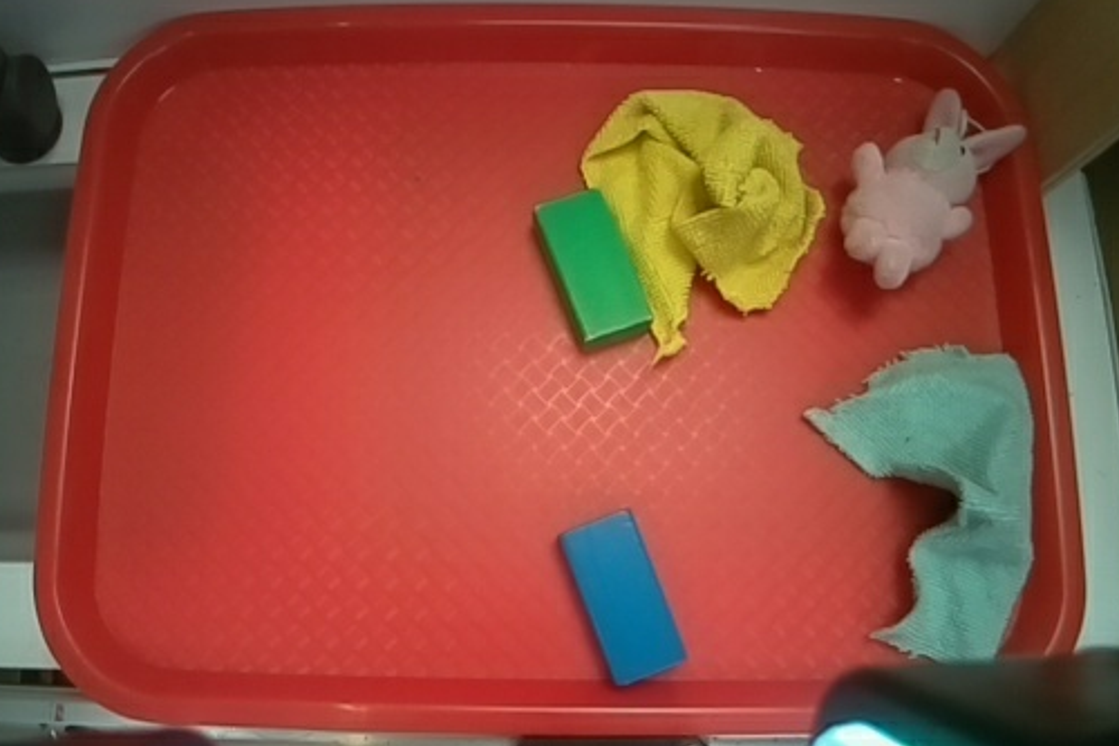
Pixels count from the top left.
Q: Suppose the wrist-camera picture is spun 180 degrees. Of the pink bunny or the blue block at (x=621, y=597), which ends up closer to the image's bottom?
(a) the pink bunny
(b) the blue block
A: (a)
Q: Which way would you flick the pale teal rag, left or right from the camera's view, to shrink its gap to the green block at (x=591, y=267)?
(a) right
(b) left
A: (b)
Q: In the camera's image, would moving the pink bunny straight to the right head it toward the green block at (x=591, y=267)?
(a) yes
(b) no
A: (b)
